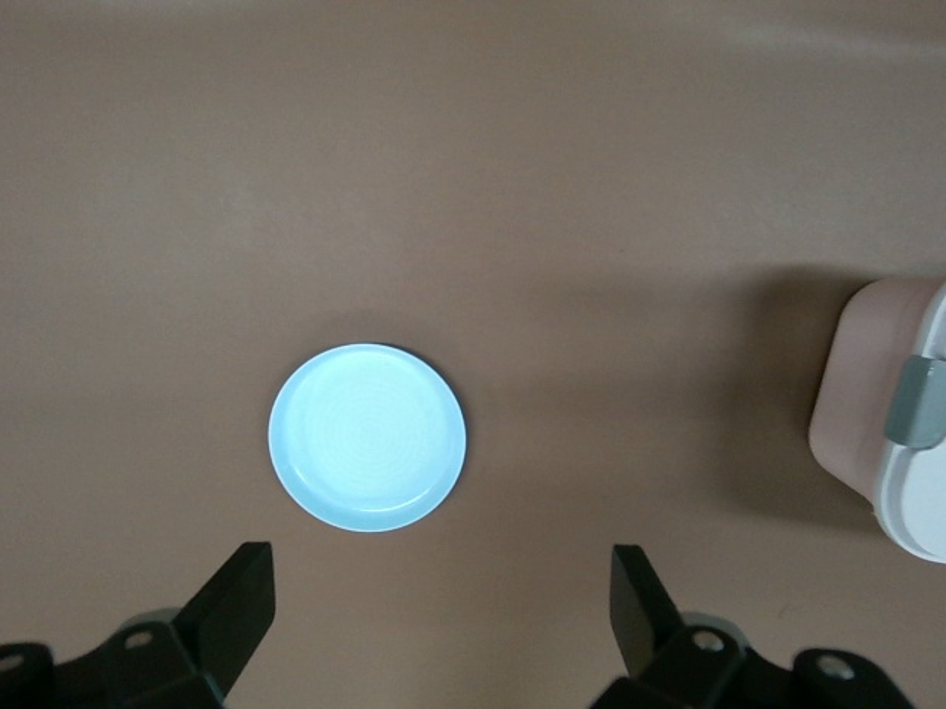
- the blue plate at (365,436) lateral side relative to the gripper: left
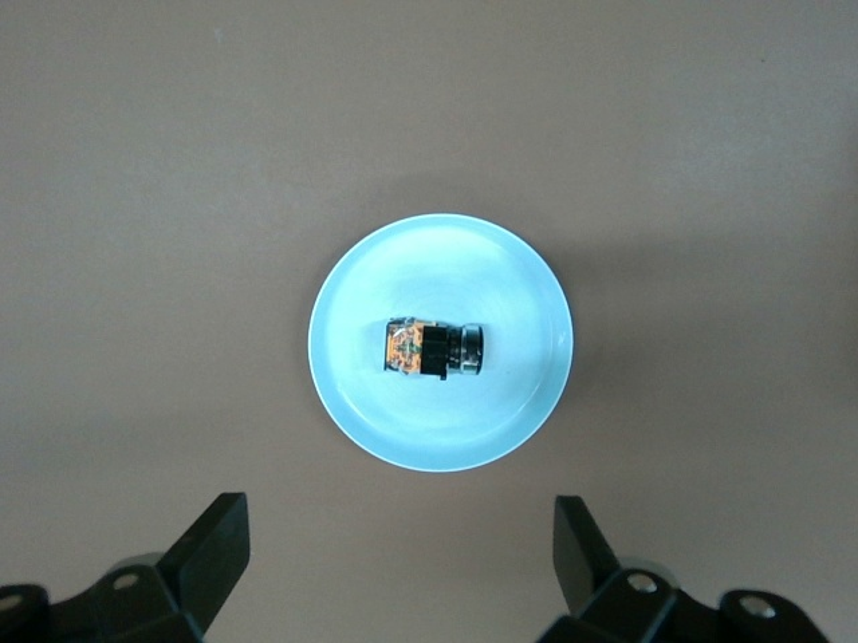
- the plate at (516,276) lateral side relative to the gripper: right
